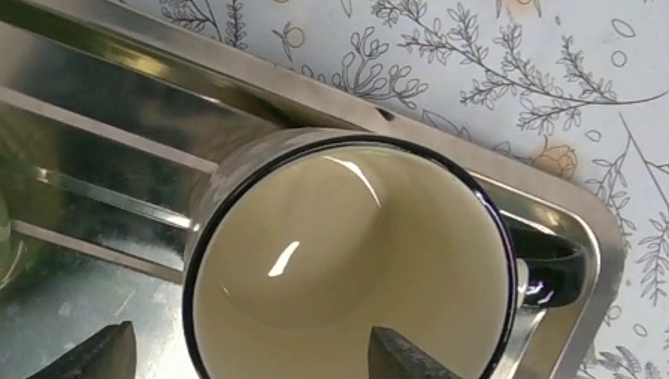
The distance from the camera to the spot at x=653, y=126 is 28.1 cm.
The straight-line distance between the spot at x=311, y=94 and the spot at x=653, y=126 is 14.5 cm.
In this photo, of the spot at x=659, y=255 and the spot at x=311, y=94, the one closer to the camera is the spot at x=311, y=94.
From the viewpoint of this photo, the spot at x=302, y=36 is 24.0 cm away.
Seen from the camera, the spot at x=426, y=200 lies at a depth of 20.9 cm.
